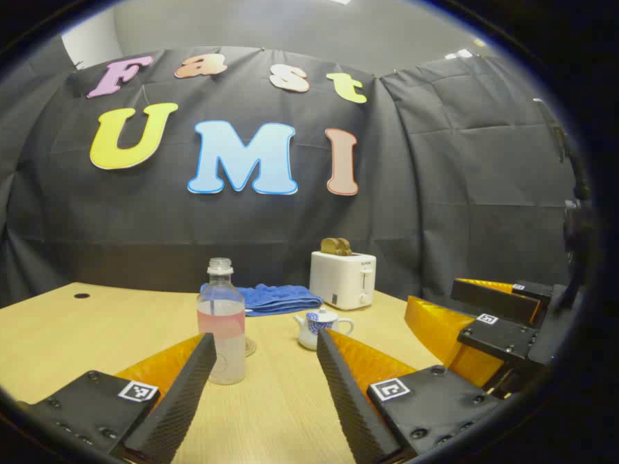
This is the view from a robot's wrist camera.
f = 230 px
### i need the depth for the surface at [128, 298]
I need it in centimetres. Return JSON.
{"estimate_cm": 47.0}

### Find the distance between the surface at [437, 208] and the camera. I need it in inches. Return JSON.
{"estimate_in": 33.4}

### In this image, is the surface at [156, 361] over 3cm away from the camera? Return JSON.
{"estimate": true}

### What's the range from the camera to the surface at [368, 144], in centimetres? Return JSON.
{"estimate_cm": 85.5}

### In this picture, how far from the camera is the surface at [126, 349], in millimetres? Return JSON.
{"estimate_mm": 235}

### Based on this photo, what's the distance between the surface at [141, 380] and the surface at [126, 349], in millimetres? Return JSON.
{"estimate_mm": 346}

